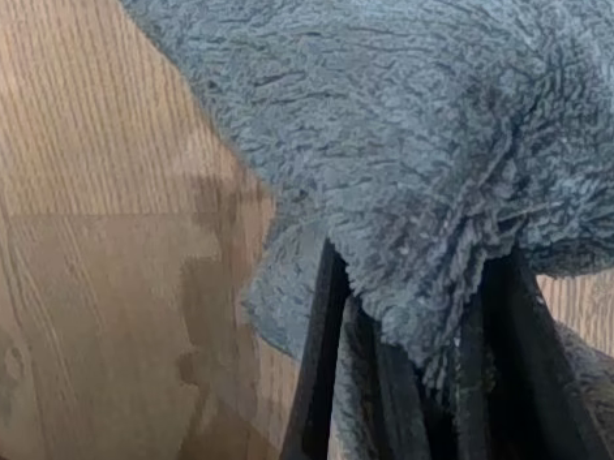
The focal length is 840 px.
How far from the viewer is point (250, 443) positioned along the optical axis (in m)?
0.543

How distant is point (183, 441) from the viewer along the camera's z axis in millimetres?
548

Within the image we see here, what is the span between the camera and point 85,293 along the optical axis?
0.522 metres

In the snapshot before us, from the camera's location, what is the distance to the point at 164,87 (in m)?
0.472

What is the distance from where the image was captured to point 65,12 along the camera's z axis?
465 mm

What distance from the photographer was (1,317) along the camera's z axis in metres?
0.533
